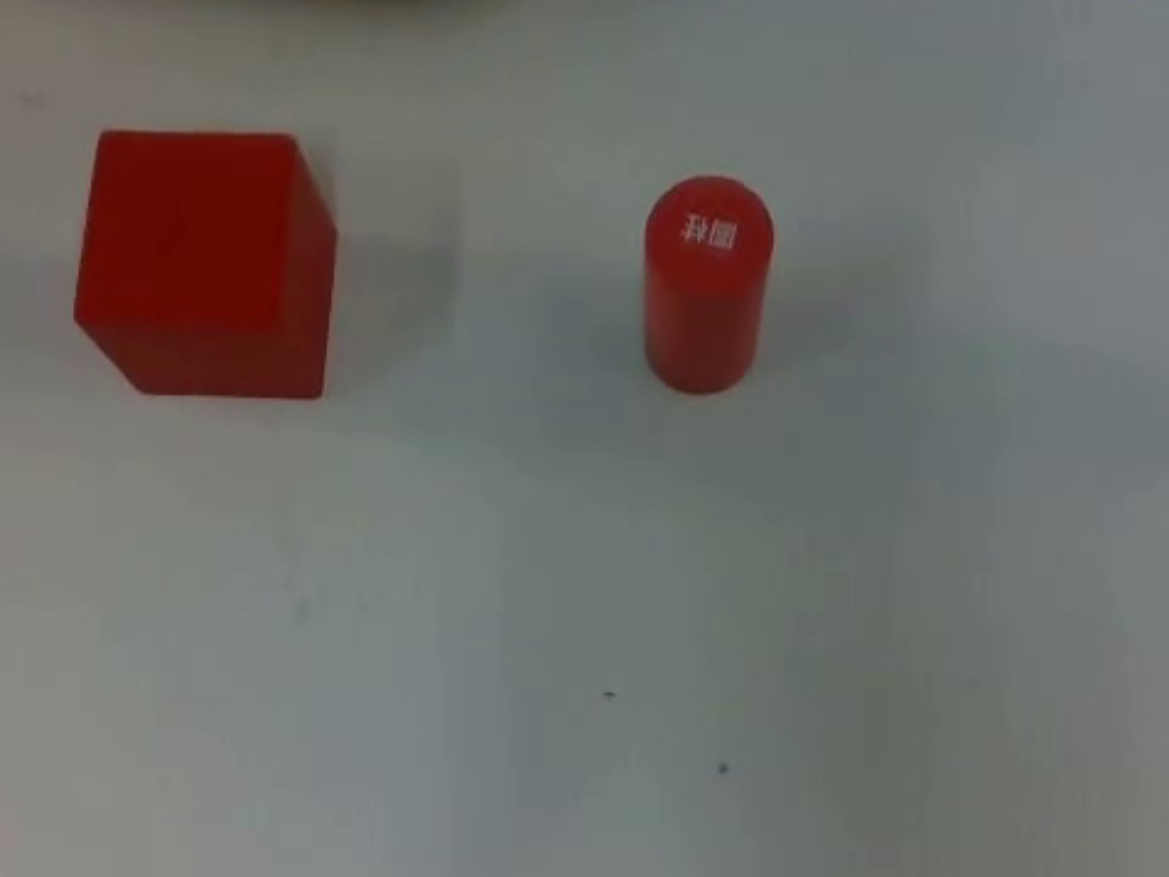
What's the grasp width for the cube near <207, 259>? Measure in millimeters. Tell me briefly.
The span of the cube near <207, 259> from edge to edge is 65 mm.
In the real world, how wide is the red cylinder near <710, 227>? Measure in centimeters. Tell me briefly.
The red cylinder near <710, 227> is approximately 2.8 cm in width.
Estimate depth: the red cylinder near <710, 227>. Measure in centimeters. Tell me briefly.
The distance from the camera to the red cylinder near <710, 227> is 33.4 cm.
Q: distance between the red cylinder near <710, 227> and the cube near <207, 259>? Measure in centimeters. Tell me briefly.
The red cylinder near <710, 227> and the cube near <207, 259> sit about 11.9 cm from each other.
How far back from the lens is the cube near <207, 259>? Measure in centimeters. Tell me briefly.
The cube near <207, 259> is at a depth of 35.4 cm.
